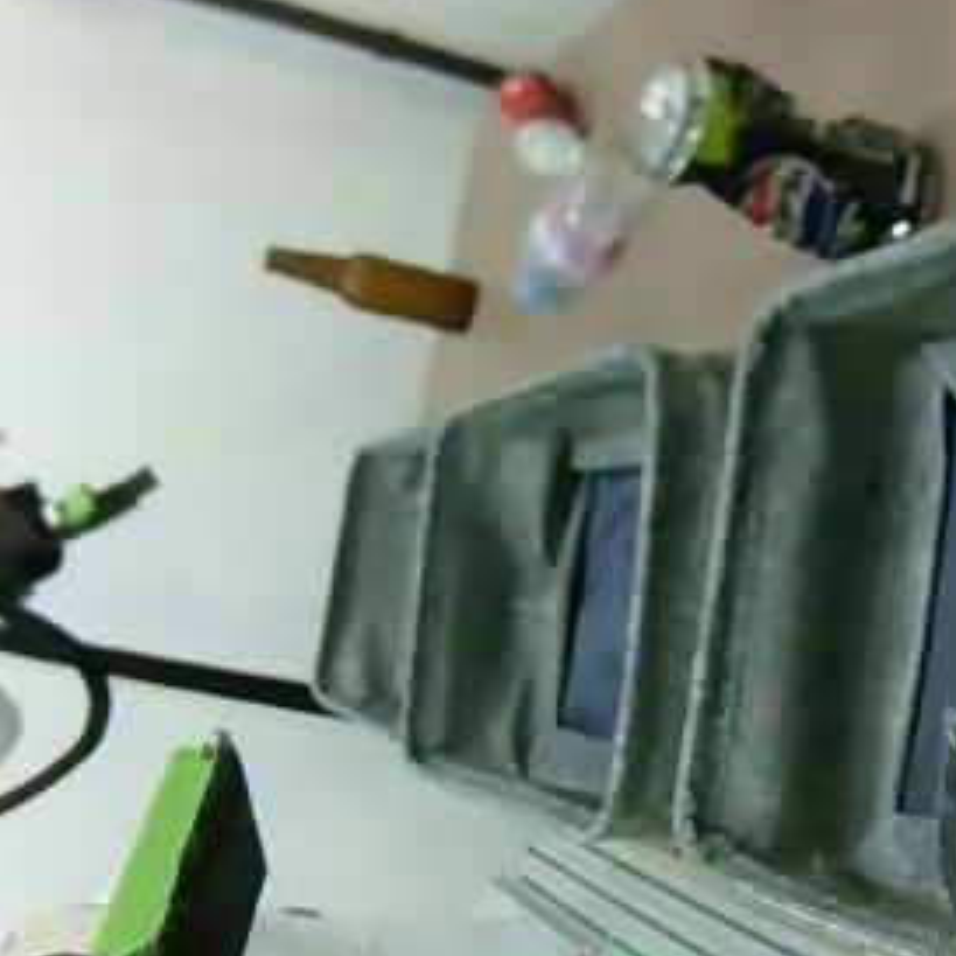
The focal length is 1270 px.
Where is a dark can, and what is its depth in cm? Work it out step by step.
Location: (831, 187)
Opposite edges: (759, 224), (803, 118)
Size in pixels = √((803 − 759)² + (224 − 118)²) = 115 px
Physical size ≈ 4.9 cm
Depth = focal length × physical size / size in pixels = 1270 × 4.9 / 115 = 54.1 cm
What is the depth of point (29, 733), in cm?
140.3
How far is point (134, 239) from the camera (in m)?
1.630
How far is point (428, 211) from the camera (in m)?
1.839
